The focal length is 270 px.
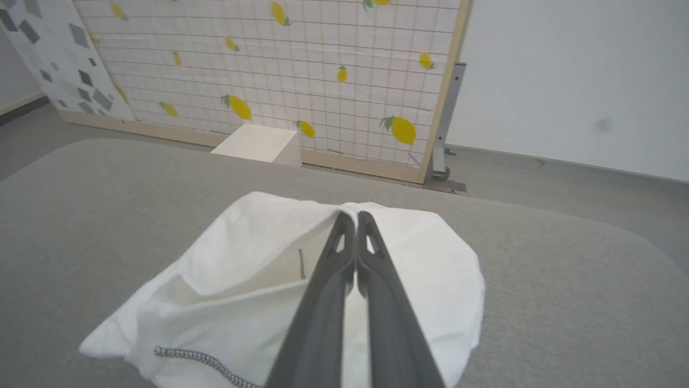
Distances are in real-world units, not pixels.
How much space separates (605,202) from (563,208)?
0.603 feet

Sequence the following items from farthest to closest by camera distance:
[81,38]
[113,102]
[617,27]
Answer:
[113,102] → [81,38] → [617,27]

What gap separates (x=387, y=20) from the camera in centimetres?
66.7

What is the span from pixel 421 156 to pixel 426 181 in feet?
0.40

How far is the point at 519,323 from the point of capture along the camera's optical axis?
24.8cm

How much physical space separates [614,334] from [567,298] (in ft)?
0.16

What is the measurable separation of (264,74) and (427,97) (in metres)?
0.52

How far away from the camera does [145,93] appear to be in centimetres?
103.9

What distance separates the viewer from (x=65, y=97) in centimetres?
118.4

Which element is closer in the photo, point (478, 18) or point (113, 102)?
point (478, 18)

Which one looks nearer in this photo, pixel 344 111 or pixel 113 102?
pixel 344 111

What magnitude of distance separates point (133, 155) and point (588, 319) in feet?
2.26

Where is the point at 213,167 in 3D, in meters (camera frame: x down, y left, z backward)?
(-0.042, 0.218, -0.440)

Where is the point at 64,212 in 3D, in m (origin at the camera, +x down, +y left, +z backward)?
(0.028, 0.392, -0.353)

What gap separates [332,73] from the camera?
790 mm

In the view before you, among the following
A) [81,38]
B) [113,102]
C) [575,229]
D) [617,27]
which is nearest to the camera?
[575,229]

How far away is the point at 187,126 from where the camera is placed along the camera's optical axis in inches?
43.48

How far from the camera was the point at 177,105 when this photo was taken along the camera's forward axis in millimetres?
1036

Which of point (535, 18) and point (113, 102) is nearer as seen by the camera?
point (535, 18)

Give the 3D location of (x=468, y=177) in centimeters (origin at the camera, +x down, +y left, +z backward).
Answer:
(-5.8, -47.3, -101.6)

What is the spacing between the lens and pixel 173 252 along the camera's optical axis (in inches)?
11.91

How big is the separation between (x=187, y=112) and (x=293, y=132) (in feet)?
1.52

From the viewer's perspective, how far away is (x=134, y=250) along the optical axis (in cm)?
30.5
